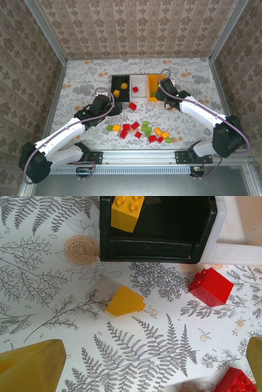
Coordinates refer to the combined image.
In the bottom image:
1. Based on the wrist camera, what up or down move of the end effector aligns it with the black bin at 155,251? Report lengths in metres. Tell me briefly.
The black bin at 155,251 is 0.010 m up.
2. Is the yellow brick at 125,301 on the gripper's line, within 0.021 m? True or false?
False.
3. Relative to the gripper, how far over to the left or right is the red brick at 211,287? Report lengths in metres. Tell me briefly.
Looks like 0.070 m right.
4. Distance from the jaw tips to the yellow brick at 125,301 along the approach axis? Report lengths in metres. Tell me briefly.
Looks like 0.091 m.
